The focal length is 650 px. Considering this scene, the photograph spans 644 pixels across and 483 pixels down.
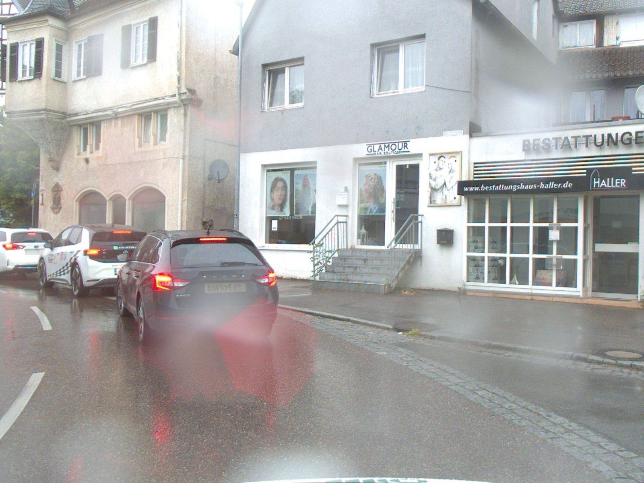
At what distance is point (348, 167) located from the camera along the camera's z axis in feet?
58.2

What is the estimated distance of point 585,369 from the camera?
7.46 meters

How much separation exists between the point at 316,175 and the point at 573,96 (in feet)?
36.5

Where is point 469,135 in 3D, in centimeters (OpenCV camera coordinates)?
(359, -246, 1565)

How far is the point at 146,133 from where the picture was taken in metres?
23.7

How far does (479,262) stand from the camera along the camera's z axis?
15.4 metres

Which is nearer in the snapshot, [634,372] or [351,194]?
[634,372]

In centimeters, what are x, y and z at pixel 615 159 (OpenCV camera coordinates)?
(633, -168, 1381)

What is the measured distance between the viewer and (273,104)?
19.8 m

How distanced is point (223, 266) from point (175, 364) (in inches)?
50.2

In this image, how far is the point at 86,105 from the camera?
2525 centimetres

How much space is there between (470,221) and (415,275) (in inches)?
82.4

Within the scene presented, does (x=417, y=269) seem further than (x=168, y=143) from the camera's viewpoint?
No

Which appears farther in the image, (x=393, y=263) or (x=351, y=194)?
(x=351, y=194)

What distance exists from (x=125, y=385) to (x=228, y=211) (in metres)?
16.0

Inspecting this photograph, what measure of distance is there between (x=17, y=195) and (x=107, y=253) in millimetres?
24708

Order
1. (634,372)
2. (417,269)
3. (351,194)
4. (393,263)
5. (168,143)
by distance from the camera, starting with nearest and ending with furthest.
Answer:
(634,372)
(393,263)
(417,269)
(351,194)
(168,143)

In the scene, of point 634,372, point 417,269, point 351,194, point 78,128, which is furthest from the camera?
point 78,128

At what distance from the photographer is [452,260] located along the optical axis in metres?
15.9

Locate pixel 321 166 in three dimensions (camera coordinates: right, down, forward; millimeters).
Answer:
(-12, -2020, 18290)

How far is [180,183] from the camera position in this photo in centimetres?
2206

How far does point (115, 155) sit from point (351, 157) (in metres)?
11.0

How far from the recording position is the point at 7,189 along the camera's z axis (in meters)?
35.9
